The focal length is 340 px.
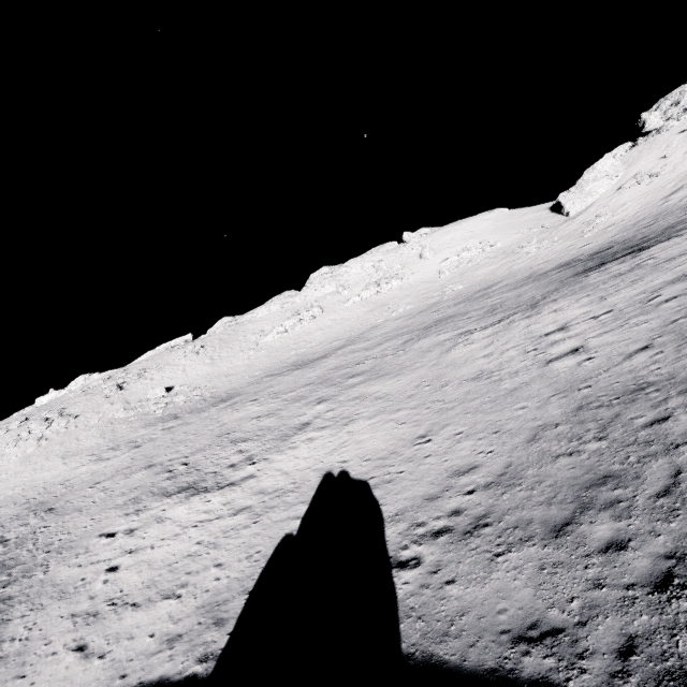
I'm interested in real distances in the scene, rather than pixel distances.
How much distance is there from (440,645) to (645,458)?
6.48 m

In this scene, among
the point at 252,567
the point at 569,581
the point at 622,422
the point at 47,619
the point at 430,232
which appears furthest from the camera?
the point at 430,232

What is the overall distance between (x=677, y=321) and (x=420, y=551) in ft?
41.5

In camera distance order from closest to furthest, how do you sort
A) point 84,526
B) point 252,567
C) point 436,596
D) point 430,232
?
1. point 436,596
2. point 252,567
3. point 84,526
4. point 430,232

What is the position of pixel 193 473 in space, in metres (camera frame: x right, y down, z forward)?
(-9.54, 8.31, 21.89)

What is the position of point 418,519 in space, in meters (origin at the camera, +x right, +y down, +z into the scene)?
(2.36, 5.55, 10.87)

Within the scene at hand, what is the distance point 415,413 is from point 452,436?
3742 mm

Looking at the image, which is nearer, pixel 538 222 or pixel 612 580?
pixel 612 580

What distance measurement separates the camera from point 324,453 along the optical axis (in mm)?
18484

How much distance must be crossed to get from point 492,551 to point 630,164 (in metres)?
69.9

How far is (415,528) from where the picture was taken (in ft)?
34.5

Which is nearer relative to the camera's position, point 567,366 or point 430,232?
point 567,366

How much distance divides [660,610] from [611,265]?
24.6 meters

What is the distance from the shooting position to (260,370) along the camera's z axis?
47.4 metres

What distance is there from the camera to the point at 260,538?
1381 centimetres

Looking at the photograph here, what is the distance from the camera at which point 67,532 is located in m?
19.6

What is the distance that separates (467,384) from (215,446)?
59.6 feet

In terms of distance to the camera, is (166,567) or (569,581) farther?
(166,567)

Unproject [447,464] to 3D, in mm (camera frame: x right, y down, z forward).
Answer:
(3845, 4482, 12750)

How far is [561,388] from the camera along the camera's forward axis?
1330 centimetres

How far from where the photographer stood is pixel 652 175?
47.2 metres

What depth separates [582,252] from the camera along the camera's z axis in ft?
125

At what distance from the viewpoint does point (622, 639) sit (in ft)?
18.0
